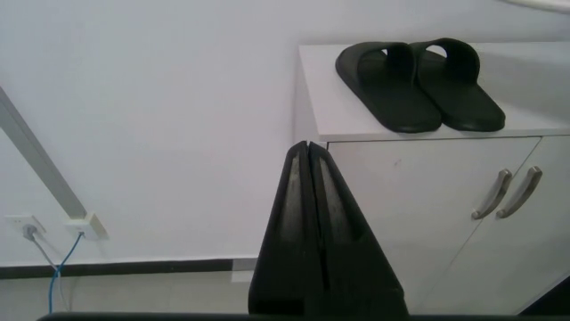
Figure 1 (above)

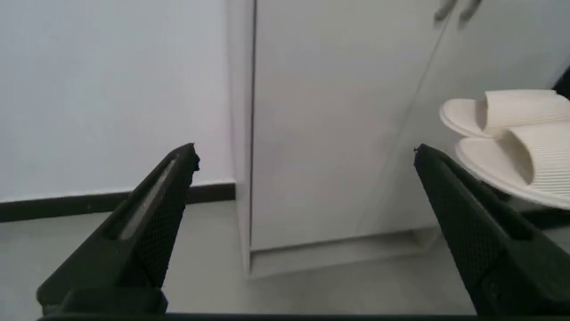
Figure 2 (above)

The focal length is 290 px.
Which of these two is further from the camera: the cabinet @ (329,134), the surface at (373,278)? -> The surface at (373,278).
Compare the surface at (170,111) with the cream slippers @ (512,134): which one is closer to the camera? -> The cream slippers @ (512,134).
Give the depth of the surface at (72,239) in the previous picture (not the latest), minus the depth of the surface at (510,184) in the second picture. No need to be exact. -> 62 cm.
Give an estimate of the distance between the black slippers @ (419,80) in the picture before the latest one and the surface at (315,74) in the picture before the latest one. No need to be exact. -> 15 cm.
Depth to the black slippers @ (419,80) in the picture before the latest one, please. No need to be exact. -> 40 cm.
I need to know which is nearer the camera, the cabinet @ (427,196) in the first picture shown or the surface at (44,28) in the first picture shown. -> The cabinet @ (427,196) in the first picture shown.
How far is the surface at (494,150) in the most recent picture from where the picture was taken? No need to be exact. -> 30 cm.
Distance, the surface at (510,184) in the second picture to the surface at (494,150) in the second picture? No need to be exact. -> 5 cm.
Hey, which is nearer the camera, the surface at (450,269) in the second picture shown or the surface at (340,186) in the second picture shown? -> The surface at (340,186) in the second picture shown.
